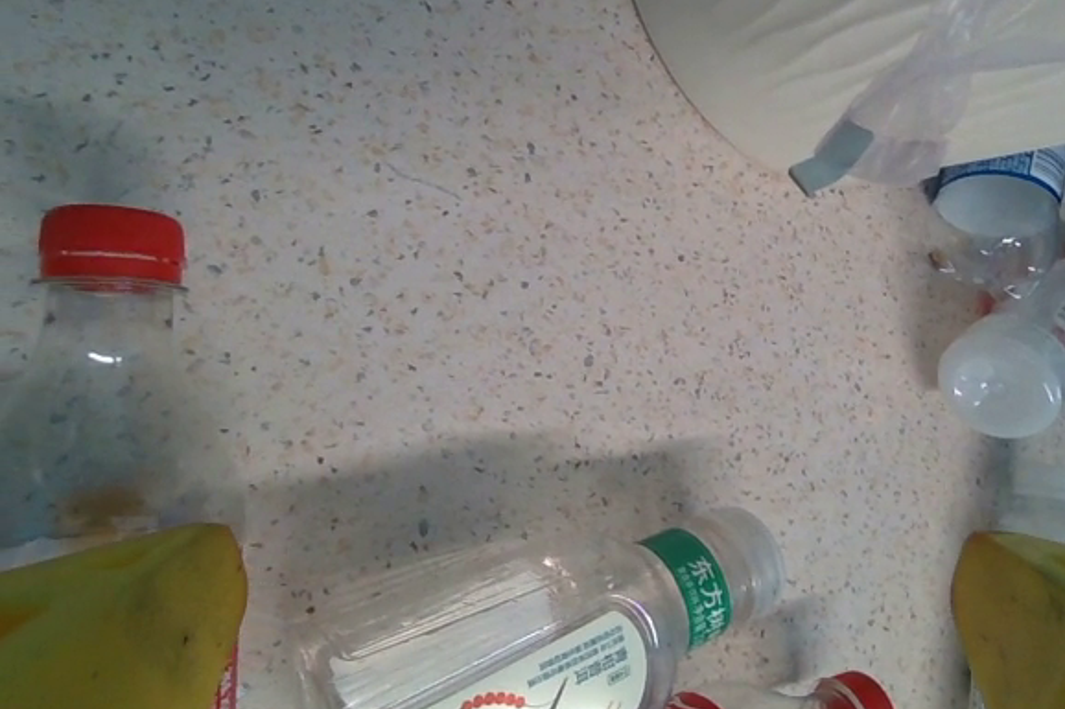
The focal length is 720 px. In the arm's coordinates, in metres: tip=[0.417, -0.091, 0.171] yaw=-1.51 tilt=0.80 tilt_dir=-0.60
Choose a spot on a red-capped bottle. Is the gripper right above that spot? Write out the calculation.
Red-capped bottle: at (107, 343)
Where the gripper would land: (333, 467)
Error right in the picture ~ -0.061 m
Error up in the picture ~ 0.035 m
Picture right, in the arm's axes = (cos(yaw), sin(yaw)) = (cos(-1.51), sin(-1.51)) = (0.061, -0.998)
Picture up, in the arm's axes = (-sin(yaw), cos(yaw)) = (0.998, 0.061)
Move = error right * picture right + error up * picture up = -0.061 * (0.061, -0.998) + 0.035 * (0.998, 0.061) = (0.031, 0.063) m
Target = tip + move = (0.417, -0.091) + (0.031, 0.063) = (0.448, -0.028) m
Length of the move = sqrt(0.031**2 + 0.063**2) = 0.070 m
Lined up (within 0.02 m)? 0.070 >= 0.02, so no
